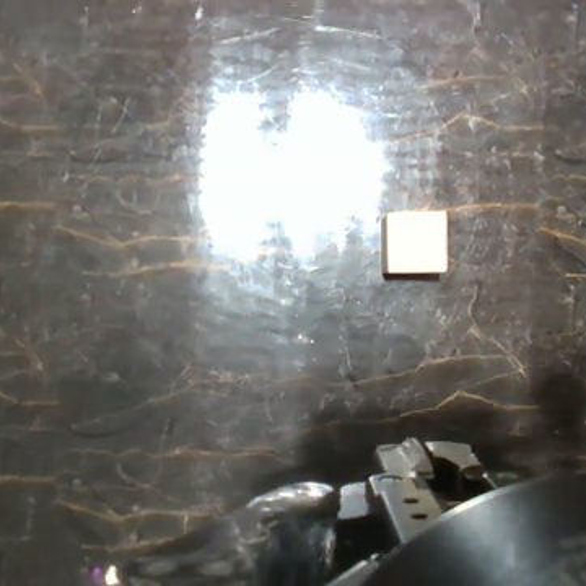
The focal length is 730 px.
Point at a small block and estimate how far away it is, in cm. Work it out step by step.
Pixel: (412, 228)
Edge pixels: (383, 243), (446, 243)
Apparent span = 446 - 383 = 63 px
True span ≈ 3.1 cm
Distance = focal length × true span / apparent span = 730 × 3.1 / 63 = 35.9 cm
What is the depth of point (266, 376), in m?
0.395
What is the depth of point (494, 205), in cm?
39.1
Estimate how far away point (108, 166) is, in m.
0.396
